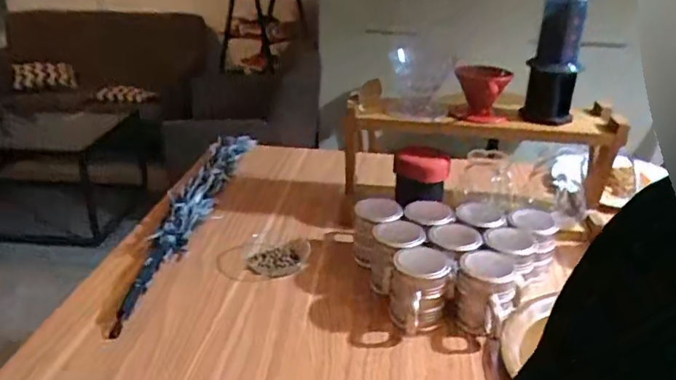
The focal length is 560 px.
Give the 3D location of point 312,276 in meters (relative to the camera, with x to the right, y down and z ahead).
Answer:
(-0.037, 0.126, 0.815)

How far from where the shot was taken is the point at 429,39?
0.84m

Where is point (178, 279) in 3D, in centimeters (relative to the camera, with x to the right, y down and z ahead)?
(-23.2, 13.0, 81.2)

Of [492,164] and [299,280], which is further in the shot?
[492,164]

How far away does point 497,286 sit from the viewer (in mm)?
682

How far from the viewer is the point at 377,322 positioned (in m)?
0.74

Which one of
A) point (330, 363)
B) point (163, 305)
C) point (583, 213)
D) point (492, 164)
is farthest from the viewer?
point (492, 164)

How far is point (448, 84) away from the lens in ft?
2.94

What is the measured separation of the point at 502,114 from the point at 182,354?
0.59 metres

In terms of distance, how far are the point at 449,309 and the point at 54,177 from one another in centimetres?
214.3

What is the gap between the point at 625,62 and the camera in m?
0.89

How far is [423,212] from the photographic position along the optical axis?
0.84 meters

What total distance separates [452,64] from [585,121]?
0.25 m

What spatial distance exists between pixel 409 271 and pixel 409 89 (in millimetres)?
309

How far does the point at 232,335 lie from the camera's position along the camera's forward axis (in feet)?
2.31

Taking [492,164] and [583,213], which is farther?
[492,164]

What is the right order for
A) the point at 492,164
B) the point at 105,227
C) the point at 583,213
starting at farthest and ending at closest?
the point at 105,227 → the point at 492,164 → the point at 583,213

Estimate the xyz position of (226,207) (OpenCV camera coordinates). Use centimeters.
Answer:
(-20.1, 3.2, 100.6)

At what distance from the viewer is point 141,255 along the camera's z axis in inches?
32.48

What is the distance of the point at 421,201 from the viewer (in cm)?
85.8

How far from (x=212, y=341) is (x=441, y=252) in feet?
1.04

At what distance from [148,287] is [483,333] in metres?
0.46

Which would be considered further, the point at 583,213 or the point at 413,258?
the point at 583,213
